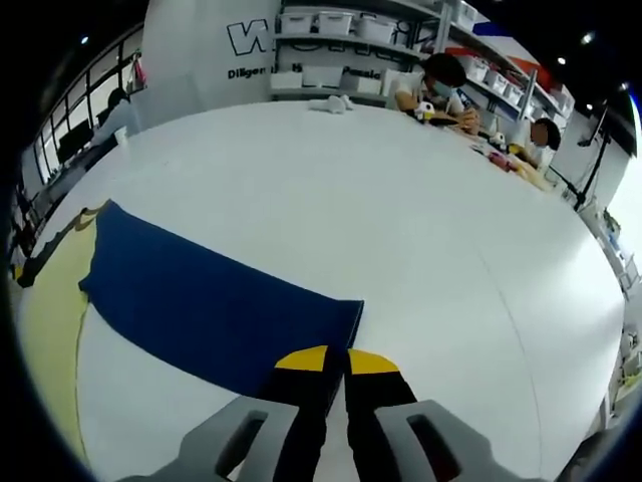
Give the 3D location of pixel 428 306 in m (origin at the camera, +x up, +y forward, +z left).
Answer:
(-0.046, 0.163, -0.080)

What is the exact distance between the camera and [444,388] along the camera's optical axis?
11.8 cm

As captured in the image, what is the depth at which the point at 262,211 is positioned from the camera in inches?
8.72

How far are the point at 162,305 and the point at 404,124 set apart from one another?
77.4cm

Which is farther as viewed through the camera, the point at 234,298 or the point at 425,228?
the point at 425,228

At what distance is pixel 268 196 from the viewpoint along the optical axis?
24.0 cm

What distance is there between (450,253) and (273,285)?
7.20 inches

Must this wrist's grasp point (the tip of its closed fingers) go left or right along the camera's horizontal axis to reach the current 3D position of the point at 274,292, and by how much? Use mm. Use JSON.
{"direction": "left", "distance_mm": 54}

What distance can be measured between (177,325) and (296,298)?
0.309 feet

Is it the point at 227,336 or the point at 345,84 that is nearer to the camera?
the point at 227,336

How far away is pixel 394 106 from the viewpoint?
1404mm

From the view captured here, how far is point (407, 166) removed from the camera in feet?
1.122

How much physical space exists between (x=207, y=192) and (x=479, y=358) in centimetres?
35.5

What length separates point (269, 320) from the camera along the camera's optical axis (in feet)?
0.432

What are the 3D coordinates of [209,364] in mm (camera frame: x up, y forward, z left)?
(-73, 107, 82)

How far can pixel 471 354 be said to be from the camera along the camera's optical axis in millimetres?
134

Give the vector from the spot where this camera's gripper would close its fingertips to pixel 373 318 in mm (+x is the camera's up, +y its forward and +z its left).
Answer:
(6, 26, -18)

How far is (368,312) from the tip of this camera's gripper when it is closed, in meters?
0.034

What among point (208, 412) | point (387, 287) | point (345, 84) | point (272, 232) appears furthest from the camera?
point (345, 84)

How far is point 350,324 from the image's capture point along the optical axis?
13.8 centimetres

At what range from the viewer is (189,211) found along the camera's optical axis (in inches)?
8.38

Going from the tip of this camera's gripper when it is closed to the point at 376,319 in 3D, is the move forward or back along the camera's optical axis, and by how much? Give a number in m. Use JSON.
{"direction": "forward", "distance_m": 0.026}

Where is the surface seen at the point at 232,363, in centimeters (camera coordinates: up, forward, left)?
(-7.0, 11.0, 6.5)

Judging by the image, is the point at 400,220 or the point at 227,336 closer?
the point at 227,336

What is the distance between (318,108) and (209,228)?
594mm

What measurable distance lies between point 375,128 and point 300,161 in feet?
1.037

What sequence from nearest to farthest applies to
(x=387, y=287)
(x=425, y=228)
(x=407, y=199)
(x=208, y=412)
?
(x=208, y=412)
(x=387, y=287)
(x=425, y=228)
(x=407, y=199)
